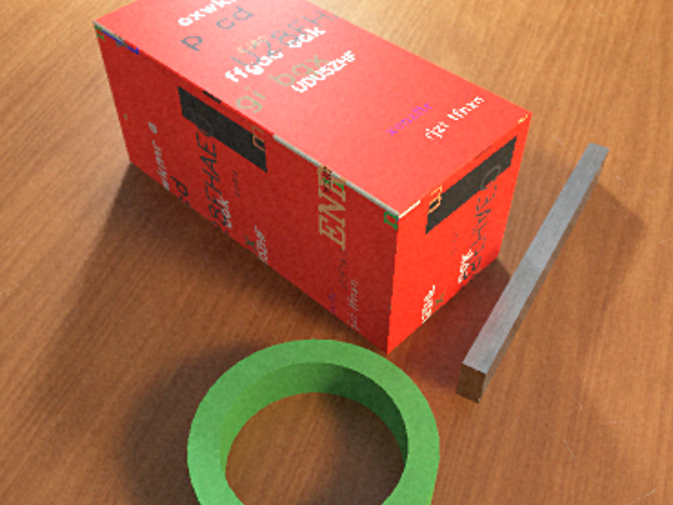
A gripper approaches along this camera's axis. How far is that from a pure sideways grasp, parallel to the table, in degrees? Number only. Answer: 47
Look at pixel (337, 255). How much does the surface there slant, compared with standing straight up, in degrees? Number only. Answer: 0
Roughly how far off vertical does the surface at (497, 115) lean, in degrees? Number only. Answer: 90
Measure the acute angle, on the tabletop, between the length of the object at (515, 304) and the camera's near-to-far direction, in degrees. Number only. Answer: 30
